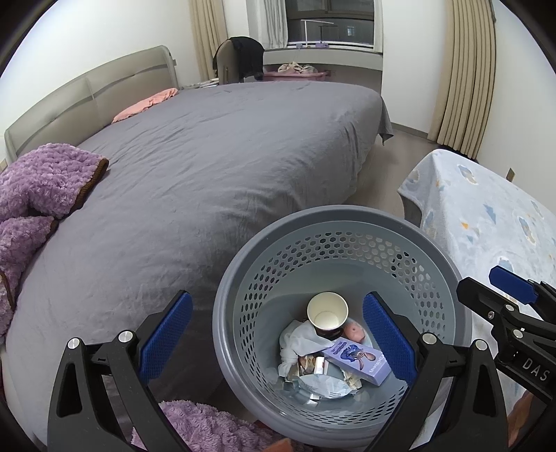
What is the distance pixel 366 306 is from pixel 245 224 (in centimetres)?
21.9

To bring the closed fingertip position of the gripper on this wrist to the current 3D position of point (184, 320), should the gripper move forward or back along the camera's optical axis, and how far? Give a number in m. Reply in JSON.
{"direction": "back", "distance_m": 0.037}

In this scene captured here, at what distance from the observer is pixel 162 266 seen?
22.1 centimetres

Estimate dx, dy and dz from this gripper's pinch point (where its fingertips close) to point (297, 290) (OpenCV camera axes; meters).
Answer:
(0.031, 0.059, 0.207)

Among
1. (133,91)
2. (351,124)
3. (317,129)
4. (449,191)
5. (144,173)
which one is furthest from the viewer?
(133,91)

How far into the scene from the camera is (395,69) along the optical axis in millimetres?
1274

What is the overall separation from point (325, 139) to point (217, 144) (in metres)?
0.245

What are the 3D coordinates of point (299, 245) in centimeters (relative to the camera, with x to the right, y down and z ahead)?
(2.9, 1.7, 28.7)

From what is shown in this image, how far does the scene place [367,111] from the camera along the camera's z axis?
708 mm

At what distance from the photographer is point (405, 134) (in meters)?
1.639

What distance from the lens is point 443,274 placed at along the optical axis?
189 millimetres

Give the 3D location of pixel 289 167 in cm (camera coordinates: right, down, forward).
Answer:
(2.0, -11.7, 36.8)

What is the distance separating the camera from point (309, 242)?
0.289 m

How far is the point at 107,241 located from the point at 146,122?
896 millimetres

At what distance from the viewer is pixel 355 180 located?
703 mm

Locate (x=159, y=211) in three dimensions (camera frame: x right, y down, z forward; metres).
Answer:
(-0.170, -0.031, 0.271)

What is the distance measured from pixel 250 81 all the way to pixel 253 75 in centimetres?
6.8

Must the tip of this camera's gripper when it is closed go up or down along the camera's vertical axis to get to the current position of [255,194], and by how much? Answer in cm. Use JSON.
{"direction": "up", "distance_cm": 9.3}

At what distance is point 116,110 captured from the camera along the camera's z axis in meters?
1.276

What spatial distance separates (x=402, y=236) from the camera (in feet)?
0.790

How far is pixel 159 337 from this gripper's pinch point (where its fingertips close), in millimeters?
78

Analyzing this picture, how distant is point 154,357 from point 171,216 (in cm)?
23.6

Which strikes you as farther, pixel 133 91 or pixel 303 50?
pixel 303 50

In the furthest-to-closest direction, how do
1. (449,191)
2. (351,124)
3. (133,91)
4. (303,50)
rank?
(303,50) > (133,91) > (351,124) > (449,191)

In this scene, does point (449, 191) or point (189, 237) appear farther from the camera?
point (449, 191)

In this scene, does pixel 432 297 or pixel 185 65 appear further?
pixel 185 65

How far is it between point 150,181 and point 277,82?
45.98 inches
